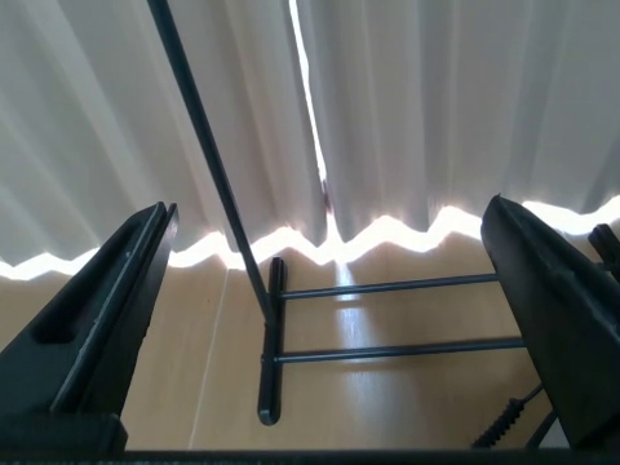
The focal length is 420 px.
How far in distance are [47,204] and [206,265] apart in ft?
1.46

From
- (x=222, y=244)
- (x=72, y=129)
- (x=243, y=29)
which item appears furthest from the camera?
(x=222, y=244)

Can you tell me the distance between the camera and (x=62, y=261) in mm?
1260

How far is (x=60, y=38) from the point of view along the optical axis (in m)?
0.79

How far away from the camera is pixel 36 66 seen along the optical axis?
85.4cm

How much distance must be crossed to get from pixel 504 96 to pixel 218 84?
0.57 metres

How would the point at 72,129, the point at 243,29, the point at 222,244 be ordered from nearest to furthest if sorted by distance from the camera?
the point at 243,29, the point at 72,129, the point at 222,244

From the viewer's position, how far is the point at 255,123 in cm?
93.7

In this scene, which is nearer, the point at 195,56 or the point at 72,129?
the point at 195,56

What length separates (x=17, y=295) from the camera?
1.24 m

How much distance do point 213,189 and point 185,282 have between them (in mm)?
296

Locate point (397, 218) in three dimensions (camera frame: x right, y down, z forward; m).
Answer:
(0.224, -0.034, 1.099)

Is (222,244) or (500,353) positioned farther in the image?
(222,244)

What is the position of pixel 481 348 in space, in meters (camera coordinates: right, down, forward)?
(0.351, 0.238, 0.878)

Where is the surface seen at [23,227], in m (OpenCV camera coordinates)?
(-0.808, -0.013, 1.171)

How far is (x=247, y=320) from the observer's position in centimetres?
103.4

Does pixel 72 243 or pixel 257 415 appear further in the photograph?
pixel 72 243

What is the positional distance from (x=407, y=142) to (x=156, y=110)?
550 millimetres

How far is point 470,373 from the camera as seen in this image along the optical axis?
33.54 inches

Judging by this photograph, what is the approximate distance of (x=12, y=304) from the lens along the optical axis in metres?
1.22

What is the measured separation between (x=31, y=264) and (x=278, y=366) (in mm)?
892

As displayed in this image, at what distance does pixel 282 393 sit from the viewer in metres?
0.89

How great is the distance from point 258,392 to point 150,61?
28.21 inches
